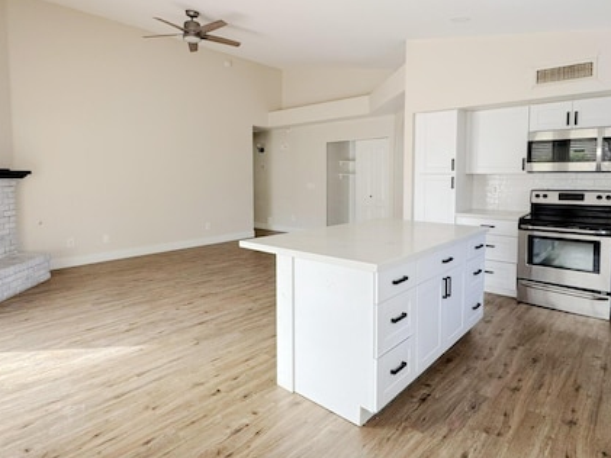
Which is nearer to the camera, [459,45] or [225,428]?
[225,428]

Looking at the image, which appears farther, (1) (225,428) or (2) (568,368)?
(2) (568,368)

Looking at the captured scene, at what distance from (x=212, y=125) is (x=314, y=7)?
3712mm

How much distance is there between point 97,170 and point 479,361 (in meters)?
5.45

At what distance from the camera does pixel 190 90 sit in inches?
265

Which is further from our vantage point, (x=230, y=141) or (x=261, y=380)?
(x=230, y=141)

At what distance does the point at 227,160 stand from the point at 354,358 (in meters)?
5.93

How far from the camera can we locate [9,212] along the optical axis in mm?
4809

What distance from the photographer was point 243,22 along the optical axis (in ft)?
15.4

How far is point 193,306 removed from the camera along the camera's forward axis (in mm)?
4033

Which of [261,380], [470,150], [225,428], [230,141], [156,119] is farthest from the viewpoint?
[230,141]

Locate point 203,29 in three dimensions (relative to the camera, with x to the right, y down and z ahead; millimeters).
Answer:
(-1207, -2373, 4450)

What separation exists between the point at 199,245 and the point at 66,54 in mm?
3654

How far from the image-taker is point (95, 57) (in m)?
5.47

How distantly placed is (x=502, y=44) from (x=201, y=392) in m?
4.34

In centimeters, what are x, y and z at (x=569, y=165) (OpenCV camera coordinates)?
(263, -65, 402)

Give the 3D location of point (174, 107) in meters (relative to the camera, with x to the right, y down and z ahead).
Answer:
(-2.24, -2.09, 6.54)

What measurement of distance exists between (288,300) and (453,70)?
3491 millimetres

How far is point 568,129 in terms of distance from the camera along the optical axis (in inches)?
158

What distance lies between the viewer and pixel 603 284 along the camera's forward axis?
3753 millimetres

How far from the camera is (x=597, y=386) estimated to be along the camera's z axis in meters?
2.68

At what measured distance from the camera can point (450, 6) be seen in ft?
11.5

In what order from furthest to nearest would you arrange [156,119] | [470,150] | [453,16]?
[156,119]
[470,150]
[453,16]
